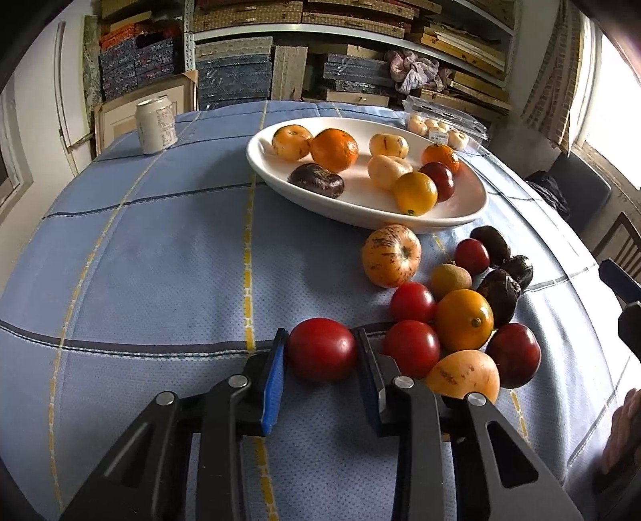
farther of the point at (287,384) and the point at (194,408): The point at (287,384).
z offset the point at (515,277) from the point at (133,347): 2.5cm.
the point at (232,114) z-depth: 41.8cm.
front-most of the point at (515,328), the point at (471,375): The point at (471,375).
